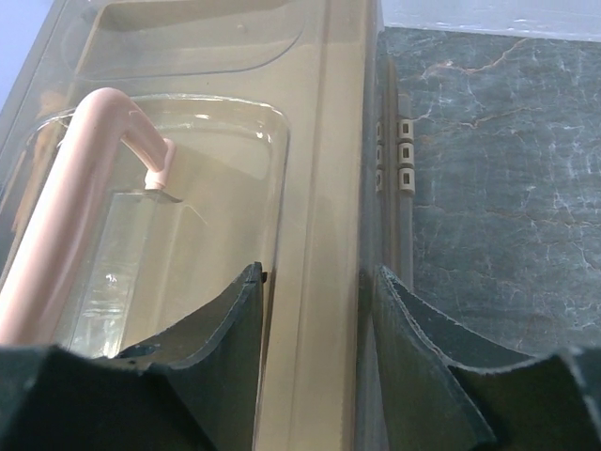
Q1. 20 cm: is pixel 242,421 farther than that from the camera?
A: Yes
B: No
A1. B: No

Q2. Which one is closer to the lens, pixel 148,415 or pixel 504,225, in this image?
A: pixel 148,415
B: pixel 504,225
A2. A: pixel 148,415

Q3. Report the depth value at pixel 67,405.
A: 7.3 cm
B: 5.2 cm
C: 3.7 cm
D: 2.6 cm
A3. C: 3.7 cm

Q4. How far from the camera would you say pixel 172,403 is?
A: 5.3 cm
B: 1.5 cm
C: 9.8 cm
D: 2.9 cm
A4. A: 5.3 cm

Q5. Pixel 504,225 is how far from pixel 20,377?
A: 7.4 cm
B: 34.8 cm
C: 16.1 cm
A5. B: 34.8 cm

Q6. Give me the depth of pixel 20,377.
A: 5.6 cm
B: 2.0 cm
C: 3.4 cm
D: 9.4 cm
A6. C: 3.4 cm

Q7. Please estimate how far pixel 148,415 lies from pixel 118,37.
A: 182.2 cm
B: 23.7 cm
C: 92.3 cm
D: 46.8 cm
A7. B: 23.7 cm

